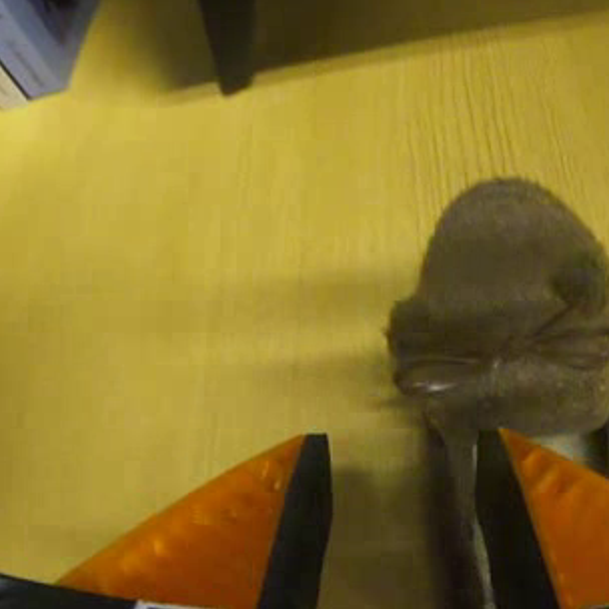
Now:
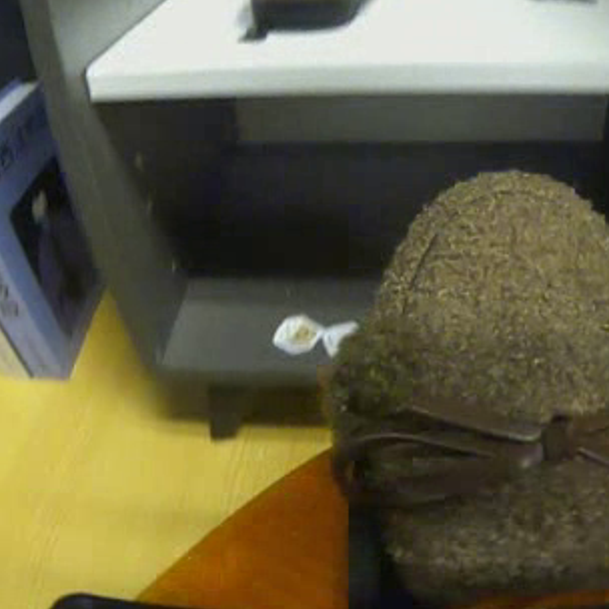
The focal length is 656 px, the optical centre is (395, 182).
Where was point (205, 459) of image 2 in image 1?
[216, 120]
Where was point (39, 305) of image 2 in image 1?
[20, 6]
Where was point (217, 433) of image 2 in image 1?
[228, 88]
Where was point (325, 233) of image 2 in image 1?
out of view
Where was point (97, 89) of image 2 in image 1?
out of view
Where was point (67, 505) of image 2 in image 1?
[70, 210]
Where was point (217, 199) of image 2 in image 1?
out of view
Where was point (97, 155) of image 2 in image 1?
out of view
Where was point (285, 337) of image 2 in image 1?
out of view
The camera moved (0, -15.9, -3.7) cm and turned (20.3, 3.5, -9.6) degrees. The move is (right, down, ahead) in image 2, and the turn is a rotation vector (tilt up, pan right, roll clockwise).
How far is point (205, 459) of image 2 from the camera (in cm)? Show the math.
Match in image 1: (216, 120)
Lens distortion: too large to triangulate
Depth ≈ 43.6 cm
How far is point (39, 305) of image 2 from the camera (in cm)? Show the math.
Match in image 1: (20, 6)
Lens distortion: too large to triangulate
Depth ≈ 47.3 cm
